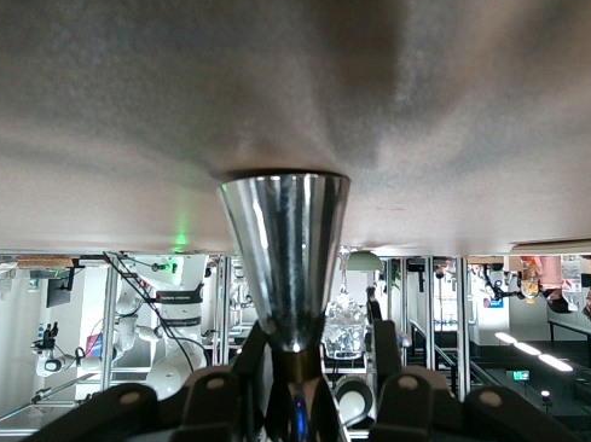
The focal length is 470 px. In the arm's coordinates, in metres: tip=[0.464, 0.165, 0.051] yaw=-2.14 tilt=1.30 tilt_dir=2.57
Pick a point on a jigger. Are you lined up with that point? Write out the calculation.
Jigger: at (285, 243)
Going straight down, the gripper lands at: (322, 223)
Offset right in the image ~ -0.007 m
Offset up in the image ~ 0.048 m, after correcting for the viewing angle (in raw pixels, the point is below the landing spot)
Image right, in the arm's axes = (cos(yaw), sin(yaw)) = (cos(-2.14), sin(-2.14)) = (-0.539, -0.842)
Image up, in the arm's axes = (-sin(yaw), cos(yaw)) = (0.842, -0.539)
Move = offset right * image right + offset up * image up = -0.007 * (-0.539, -0.842) + 0.048 * (0.842, -0.539) = (0.044, -0.020) m
New position = tip + move = (0.464, 0.165) + (0.044, -0.020) = (0.508, 0.145) m
Distance to move = sqrt(0.044**2 + (-0.020)**2) = 0.048 m
Lined up (within 0.02 m)? 0.048 >= 0.02, so no
